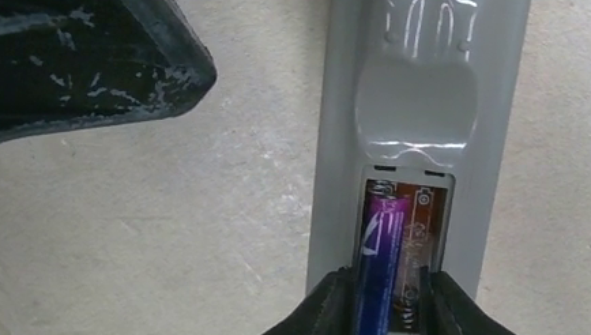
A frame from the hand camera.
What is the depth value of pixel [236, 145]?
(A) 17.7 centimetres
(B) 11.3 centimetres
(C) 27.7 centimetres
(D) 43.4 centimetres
A
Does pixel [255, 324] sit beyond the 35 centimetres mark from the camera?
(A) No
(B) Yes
A
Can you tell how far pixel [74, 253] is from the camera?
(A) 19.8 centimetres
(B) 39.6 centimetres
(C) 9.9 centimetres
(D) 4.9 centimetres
A
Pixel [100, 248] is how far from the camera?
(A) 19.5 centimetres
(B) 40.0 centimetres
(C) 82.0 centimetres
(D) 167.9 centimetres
A
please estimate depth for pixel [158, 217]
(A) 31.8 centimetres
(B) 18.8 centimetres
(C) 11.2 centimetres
B
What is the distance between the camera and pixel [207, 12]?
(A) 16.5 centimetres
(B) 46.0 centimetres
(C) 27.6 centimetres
A
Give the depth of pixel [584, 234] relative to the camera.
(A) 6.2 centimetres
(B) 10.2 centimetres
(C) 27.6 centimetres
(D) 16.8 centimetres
D
